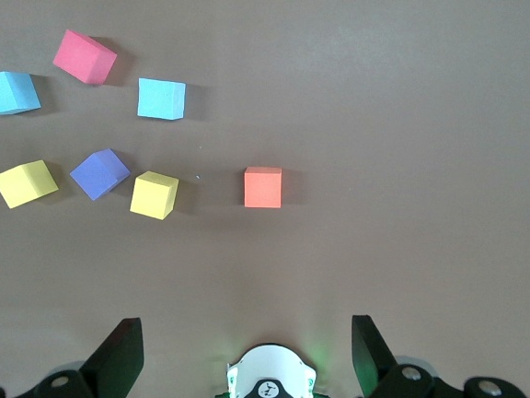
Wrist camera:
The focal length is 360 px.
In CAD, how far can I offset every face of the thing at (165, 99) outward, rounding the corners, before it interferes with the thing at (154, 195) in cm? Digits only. 10
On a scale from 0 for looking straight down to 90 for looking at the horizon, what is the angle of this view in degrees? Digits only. 16
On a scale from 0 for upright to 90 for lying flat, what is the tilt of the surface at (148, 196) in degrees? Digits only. 89
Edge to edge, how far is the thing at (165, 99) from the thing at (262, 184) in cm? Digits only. 14
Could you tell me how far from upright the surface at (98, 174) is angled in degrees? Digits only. 89
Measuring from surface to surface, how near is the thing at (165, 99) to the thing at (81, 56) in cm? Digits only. 7
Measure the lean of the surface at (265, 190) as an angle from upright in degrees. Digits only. 90
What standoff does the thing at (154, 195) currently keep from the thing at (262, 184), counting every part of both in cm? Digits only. 13
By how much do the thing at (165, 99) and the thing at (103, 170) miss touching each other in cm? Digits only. 10
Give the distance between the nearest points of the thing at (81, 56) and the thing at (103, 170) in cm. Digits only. 11
